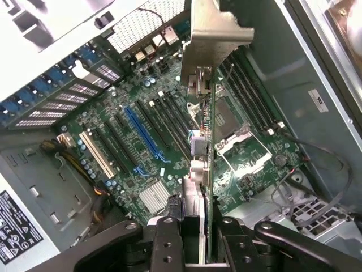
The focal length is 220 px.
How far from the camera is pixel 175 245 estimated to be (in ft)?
0.278

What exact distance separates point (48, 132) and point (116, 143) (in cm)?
10.7

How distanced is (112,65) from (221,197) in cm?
27.0

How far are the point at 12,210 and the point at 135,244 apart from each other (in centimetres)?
20.6

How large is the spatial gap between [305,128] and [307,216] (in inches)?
5.77

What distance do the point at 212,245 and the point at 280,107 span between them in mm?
308

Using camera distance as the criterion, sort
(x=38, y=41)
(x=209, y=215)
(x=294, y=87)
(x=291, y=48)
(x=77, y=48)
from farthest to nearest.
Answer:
(x=38, y=41) → (x=294, y=87) → (x=291, y=48) → (x=77, y=48) → (x=209, y=215)

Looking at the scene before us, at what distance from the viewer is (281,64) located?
0.288m

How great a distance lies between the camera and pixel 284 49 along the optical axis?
259 millimetres

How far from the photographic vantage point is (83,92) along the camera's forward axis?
31.1cm

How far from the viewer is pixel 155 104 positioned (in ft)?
1.183

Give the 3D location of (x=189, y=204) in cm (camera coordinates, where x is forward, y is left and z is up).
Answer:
(13.1, -0.5, -3.9)

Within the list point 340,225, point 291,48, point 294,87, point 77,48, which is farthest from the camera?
point 340,225

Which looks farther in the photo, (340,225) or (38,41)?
(38,41)

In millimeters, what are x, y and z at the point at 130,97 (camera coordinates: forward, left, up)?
(365, 82, 67)

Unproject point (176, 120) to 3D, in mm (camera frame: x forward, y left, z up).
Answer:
(364, 6, 30)

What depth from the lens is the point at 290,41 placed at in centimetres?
23.7

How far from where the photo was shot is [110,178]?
375 millimetres

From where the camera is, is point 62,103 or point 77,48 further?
point 62,103

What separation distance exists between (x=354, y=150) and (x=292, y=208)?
0.181m

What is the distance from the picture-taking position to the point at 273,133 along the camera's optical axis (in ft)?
1.228

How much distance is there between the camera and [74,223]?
281 mm
